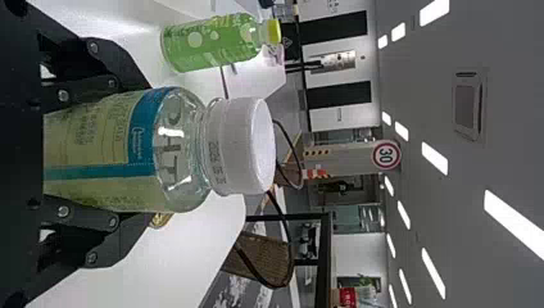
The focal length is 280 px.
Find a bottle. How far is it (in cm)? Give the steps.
Position in the image: (220, 41)
Edges: (163, 53), (278, 28)
Apparent size = sqrt((278 - 163)^2 + (53 - 28)^2) = 118 px
True size ≈ 15.3 cm
Distance = focal length * true size / apparent size = 280 * 15.3 / 118 = 36.3 cm
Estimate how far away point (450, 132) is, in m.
3.970
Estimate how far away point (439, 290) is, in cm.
502.2
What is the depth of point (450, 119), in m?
3.924
